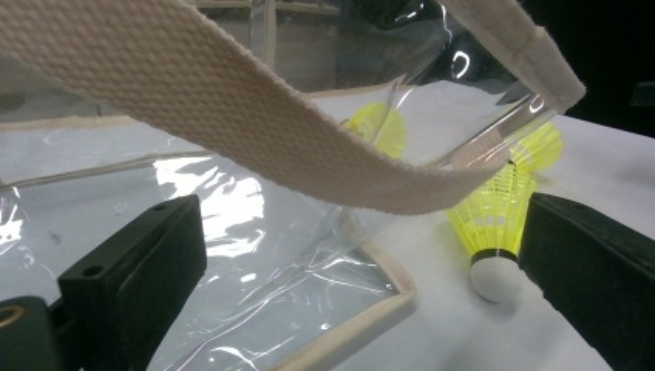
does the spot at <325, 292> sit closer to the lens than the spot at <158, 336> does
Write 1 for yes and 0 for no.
0

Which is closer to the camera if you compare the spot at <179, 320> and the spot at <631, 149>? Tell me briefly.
The spot at <179, 320>, it seems.

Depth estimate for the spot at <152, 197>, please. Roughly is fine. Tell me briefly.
Estimated at 0.26 meters.

